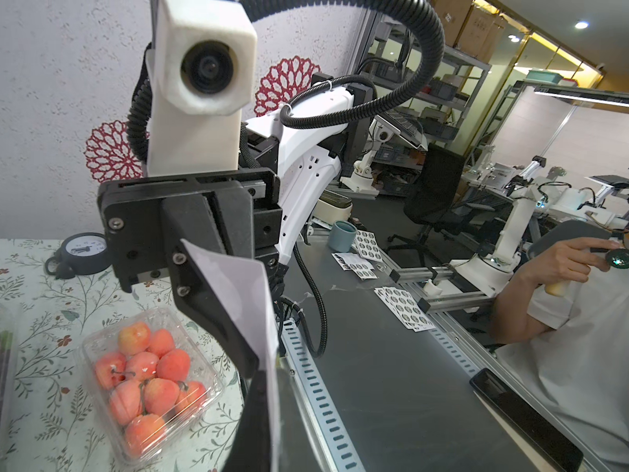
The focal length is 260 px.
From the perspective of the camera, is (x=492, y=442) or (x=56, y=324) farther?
(x=492, y=442)

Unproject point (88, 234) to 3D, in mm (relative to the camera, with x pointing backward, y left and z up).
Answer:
(-510, 495, 3)

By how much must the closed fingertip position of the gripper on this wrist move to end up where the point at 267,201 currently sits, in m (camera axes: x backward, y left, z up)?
(-0.067, 0.017, 0.070)

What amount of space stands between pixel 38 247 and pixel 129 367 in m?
0.40

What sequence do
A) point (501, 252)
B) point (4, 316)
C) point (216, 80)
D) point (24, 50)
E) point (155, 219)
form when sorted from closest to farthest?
point (216, 80) < point (155, 219) < point (4, 316) < point (24, 50) < point (501, 252)

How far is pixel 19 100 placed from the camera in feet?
1.35

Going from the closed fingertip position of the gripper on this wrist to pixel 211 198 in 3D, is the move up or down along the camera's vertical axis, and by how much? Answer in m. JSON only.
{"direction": "up", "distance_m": 0.067}

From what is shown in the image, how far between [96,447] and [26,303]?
0.28m

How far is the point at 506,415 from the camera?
1.783ft

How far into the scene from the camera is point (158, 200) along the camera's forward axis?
4.26 inches

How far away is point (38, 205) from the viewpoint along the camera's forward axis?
49.7cm

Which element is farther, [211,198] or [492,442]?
[492,442]

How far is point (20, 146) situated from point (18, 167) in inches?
1.69

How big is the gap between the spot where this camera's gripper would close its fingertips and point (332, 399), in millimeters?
411

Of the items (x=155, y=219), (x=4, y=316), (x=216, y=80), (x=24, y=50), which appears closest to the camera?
(x=216, y=80)

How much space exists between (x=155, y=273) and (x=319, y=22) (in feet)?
2.18

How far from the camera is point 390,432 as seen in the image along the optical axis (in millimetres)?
443

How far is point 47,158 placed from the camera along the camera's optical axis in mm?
471

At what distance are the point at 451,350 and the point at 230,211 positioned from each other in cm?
69.3

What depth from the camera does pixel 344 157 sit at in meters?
0.43

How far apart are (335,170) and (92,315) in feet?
1.54

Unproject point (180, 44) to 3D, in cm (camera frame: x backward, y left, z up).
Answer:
(-7.7, 4.2, 5.7)

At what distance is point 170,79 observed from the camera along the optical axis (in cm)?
8.2

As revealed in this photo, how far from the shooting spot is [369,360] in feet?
1.80

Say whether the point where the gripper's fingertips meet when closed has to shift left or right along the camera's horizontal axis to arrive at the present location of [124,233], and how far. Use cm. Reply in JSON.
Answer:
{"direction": "left", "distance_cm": 7.2}

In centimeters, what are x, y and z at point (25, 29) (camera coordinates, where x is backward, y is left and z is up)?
(-37.7, 49.1, 33.3)
